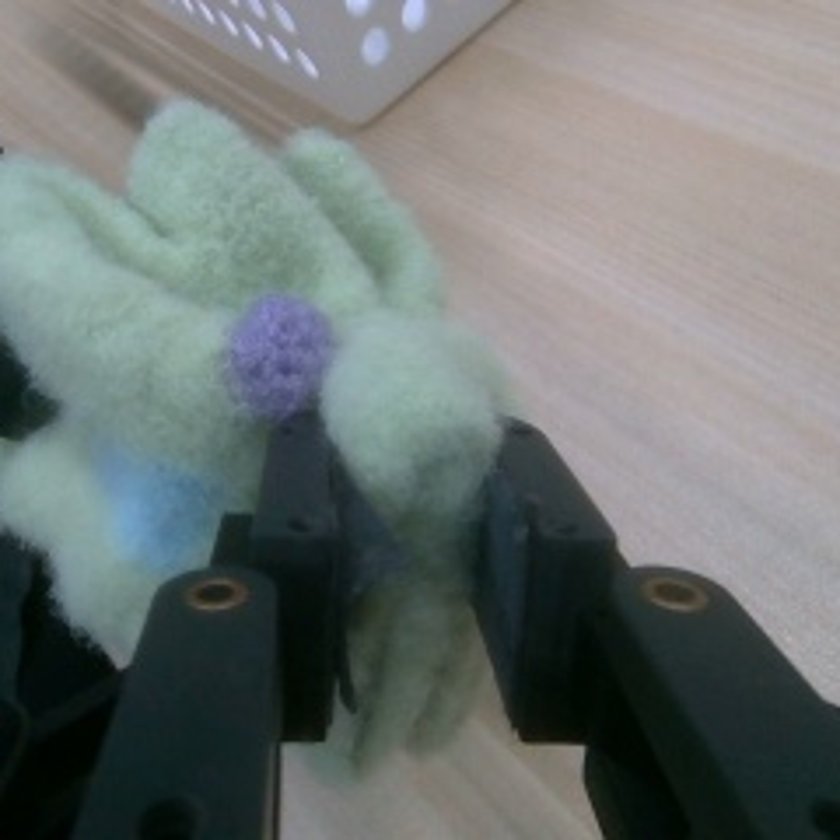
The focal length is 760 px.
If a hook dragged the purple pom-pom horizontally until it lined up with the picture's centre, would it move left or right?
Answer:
Right.
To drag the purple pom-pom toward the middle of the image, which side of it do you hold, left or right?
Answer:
Right.
